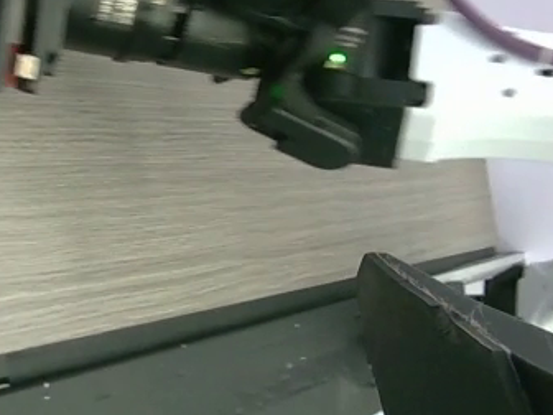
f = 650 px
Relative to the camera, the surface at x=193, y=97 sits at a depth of 0.475 m.
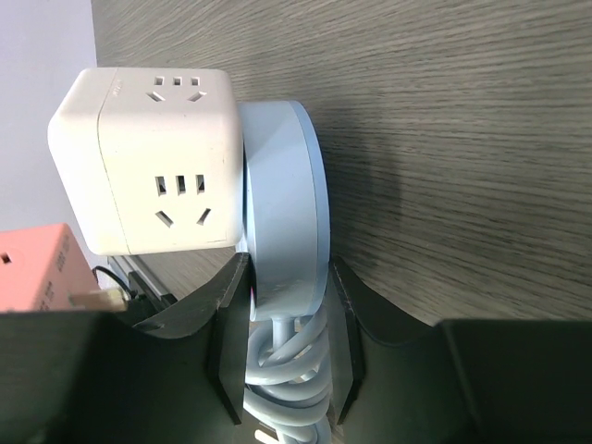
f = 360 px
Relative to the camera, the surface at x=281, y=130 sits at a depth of 0.126 m.
